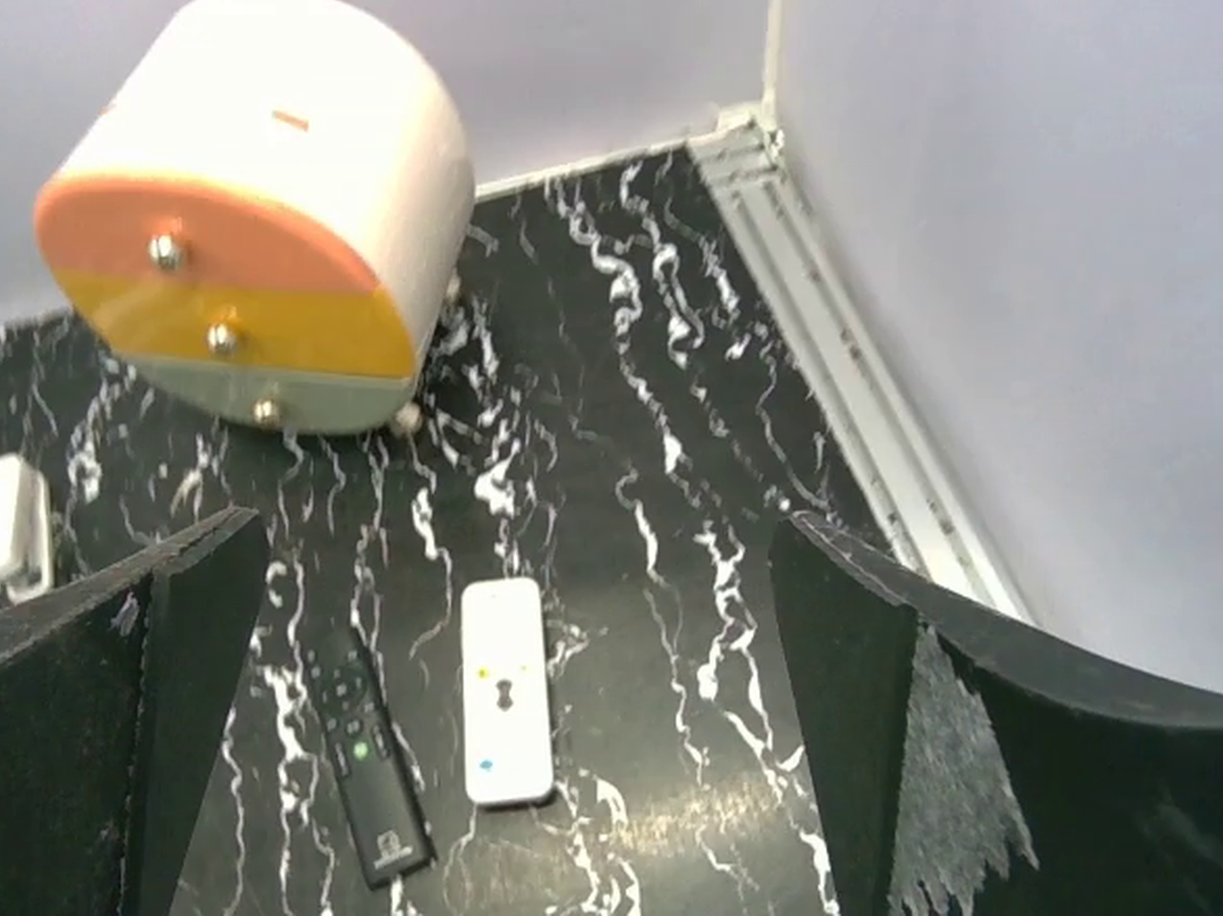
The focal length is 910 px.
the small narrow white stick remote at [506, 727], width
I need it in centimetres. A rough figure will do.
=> Around 5 cm across.
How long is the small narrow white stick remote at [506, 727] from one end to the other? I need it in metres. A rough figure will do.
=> 0.13 m end to end.
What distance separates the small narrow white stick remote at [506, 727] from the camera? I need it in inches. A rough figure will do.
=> It's about 21 in away.
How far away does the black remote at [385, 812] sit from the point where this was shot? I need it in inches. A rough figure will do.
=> Roughly 21 in from the viewpoint.
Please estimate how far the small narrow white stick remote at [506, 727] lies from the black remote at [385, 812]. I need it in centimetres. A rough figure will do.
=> Approximately 9 cm.
